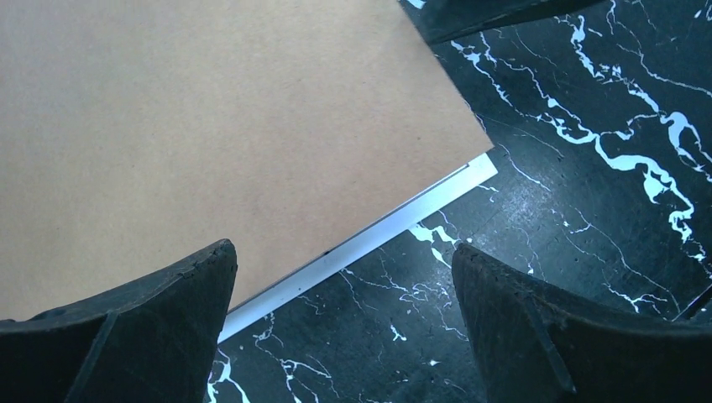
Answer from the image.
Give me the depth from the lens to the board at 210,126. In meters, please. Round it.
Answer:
0.20 m from the camera.
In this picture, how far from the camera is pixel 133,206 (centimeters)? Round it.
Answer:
I'd estimate 22 cm.
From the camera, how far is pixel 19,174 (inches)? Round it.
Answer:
Roughly 10 in.
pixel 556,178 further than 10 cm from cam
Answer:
yes
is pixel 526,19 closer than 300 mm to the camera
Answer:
yes
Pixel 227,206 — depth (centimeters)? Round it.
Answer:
Roughly 20 cm from the viewpoint.
